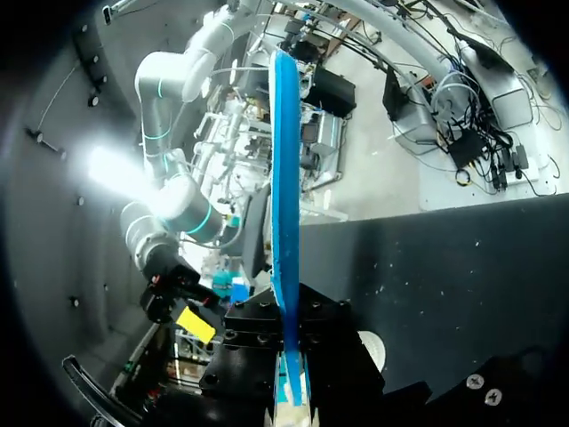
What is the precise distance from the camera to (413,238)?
20.0 centimetres

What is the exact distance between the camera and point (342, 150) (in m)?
1.86

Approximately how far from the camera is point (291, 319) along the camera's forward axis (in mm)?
82

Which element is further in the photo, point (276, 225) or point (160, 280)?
point (160, 280)

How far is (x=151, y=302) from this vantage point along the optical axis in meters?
0.19

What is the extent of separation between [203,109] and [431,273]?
5090 mm

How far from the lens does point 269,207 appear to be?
4.367 feet

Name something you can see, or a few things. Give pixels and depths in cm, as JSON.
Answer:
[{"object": "insole", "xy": [284, 197], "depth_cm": 7.1}]

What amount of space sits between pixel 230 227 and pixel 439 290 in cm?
238.1

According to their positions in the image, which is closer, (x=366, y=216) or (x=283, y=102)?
(x=283, y=102)

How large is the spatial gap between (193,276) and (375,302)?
0.899 ft

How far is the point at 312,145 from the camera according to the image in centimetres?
186.0

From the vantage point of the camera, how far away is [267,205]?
1335 millimetres

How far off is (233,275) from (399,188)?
185.4cm

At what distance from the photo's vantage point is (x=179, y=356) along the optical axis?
2719mm

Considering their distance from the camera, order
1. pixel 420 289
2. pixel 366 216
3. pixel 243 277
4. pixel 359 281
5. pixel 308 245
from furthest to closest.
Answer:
pixel 243 277 > pixel 366 216 > pixel 308 245 > pixel 359 281 > pixel 420 289

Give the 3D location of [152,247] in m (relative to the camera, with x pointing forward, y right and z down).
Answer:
(0.243, -0.222, 0.048)

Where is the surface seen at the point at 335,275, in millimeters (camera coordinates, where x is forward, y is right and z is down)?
(347, 90, 111)
